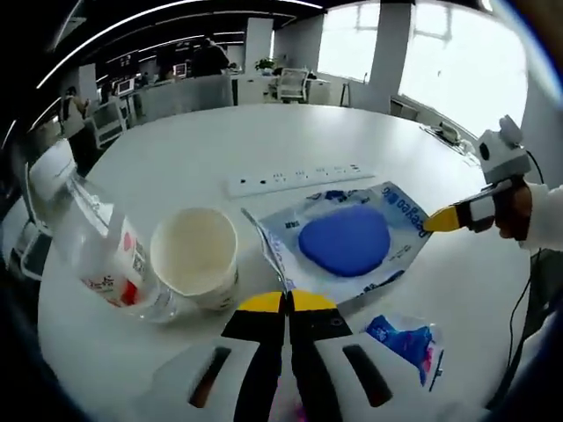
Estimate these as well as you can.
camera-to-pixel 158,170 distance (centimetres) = 31.3
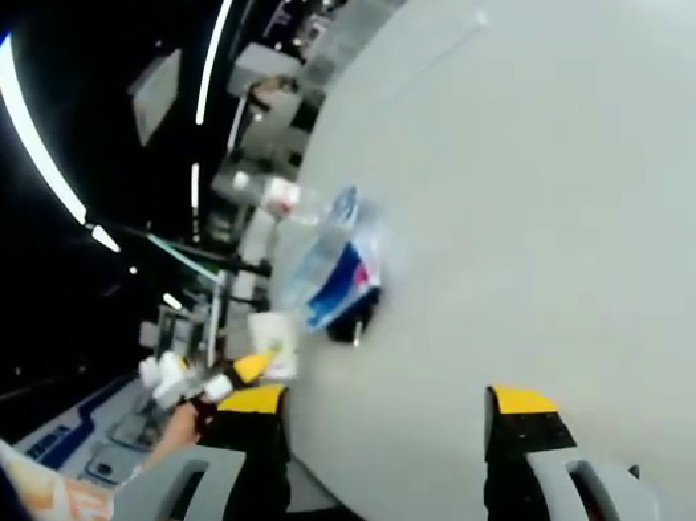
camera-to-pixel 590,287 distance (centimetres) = 10.3
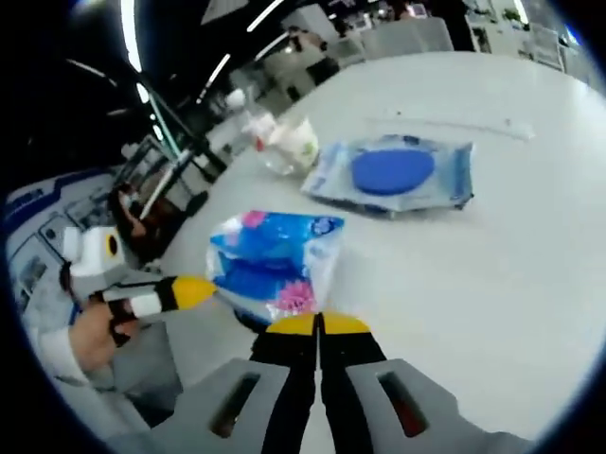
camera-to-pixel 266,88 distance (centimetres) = 368.0
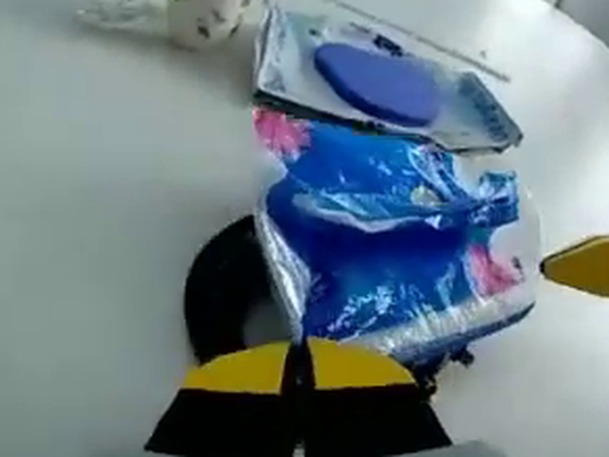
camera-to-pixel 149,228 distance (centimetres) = 18.8
